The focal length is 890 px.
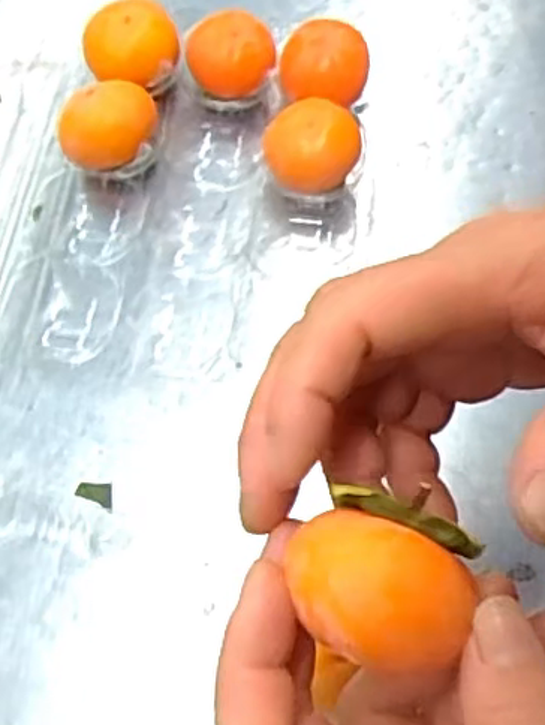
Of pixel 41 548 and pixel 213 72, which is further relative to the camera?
pixel 213 72

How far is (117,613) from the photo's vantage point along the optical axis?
38.4cm

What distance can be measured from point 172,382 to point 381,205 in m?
0.143

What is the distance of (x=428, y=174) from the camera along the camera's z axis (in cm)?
47.5

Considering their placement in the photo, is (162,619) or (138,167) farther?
(138,167)

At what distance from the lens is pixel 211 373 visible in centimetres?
42.9

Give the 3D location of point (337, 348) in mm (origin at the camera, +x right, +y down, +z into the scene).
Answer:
(15, -3, 208)

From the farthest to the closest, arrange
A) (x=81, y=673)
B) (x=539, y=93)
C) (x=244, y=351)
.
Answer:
(x=539, y=93) > (x=244, y=351) > (x=81, y=673)

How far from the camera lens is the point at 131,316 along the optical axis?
0.441 metres

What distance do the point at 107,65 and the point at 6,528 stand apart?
0.248 metres

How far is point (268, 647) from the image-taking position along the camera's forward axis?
0.200m

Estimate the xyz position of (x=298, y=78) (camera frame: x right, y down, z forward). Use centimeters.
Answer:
(1.4, -14.7, 45.9)

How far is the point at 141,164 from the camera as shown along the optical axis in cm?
44.9

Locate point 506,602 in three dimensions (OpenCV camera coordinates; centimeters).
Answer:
(5.3, 5.4, 20.2)

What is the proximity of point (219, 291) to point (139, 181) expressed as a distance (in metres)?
0.072

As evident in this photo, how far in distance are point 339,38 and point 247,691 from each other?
35.7cm

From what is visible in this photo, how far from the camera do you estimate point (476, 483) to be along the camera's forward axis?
40.2 cm

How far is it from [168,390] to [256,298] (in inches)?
2.50

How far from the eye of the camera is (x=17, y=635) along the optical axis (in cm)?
38.3

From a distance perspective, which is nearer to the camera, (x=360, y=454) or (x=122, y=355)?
(x=360, y=454)

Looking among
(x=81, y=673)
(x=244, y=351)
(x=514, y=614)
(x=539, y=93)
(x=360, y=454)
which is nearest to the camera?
(x=514, y=614)

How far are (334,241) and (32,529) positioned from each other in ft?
0.664

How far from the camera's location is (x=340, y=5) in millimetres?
524
